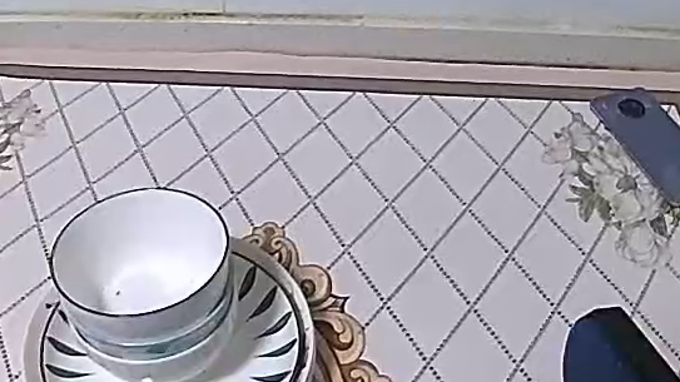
The vertical direction in the picture that takes the blue phone to the bowl at column 140, row 266 is down.
The side of the image the bowl at column 140, row 266 must move toward to reach the blue phone is the right.
